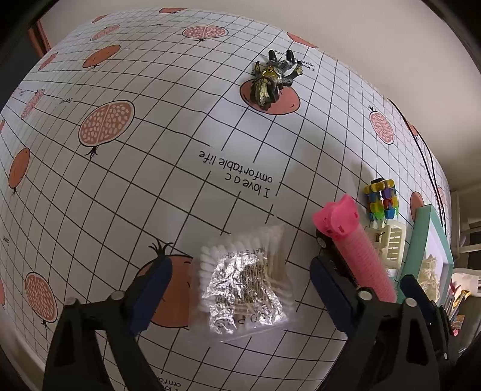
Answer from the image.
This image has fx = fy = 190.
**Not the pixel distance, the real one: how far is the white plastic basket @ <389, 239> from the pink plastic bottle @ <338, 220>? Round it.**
About 4 inches apart.

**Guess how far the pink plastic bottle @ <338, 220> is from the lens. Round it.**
That's 4 inches.

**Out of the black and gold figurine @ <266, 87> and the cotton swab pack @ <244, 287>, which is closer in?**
Pretty sure it's the cotton swab pack.

